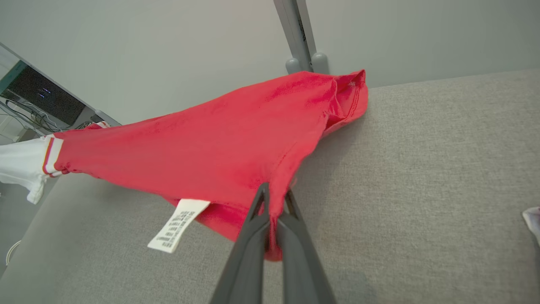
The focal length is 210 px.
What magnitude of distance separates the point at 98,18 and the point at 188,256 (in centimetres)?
70.4

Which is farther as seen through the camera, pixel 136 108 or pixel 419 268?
pixel 136 108

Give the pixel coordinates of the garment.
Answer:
(202,147)

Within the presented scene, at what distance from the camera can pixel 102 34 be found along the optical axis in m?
0.580

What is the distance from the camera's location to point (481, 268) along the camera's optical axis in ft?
0.422

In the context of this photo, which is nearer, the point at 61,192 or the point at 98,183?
the point at 98,183

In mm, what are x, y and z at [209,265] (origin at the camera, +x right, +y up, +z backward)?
(-58, -93, -198)

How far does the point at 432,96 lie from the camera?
21.6 centimetres

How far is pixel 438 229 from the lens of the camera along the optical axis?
0.489ft

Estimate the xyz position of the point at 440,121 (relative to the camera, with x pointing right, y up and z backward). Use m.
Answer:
(0.164, 0.046, -0.195)

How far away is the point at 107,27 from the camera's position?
21.86 inches

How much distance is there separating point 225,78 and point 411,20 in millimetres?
484

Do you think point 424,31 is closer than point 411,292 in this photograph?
No

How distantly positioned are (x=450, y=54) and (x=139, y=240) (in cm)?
67.5

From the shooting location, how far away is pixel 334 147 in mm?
221

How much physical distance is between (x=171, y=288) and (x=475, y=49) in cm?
68.0

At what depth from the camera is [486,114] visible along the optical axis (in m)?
0.182

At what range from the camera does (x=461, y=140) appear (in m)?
0.178
